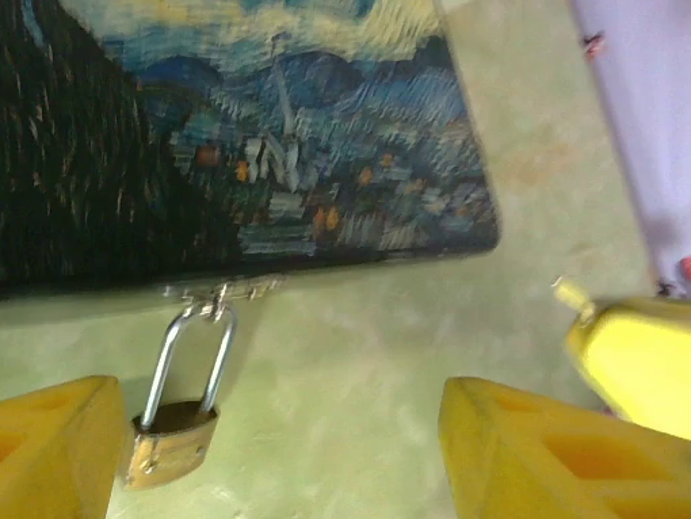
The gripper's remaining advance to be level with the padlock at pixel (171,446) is 0.04 m.
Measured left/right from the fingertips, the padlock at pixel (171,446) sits 0.04 m left.
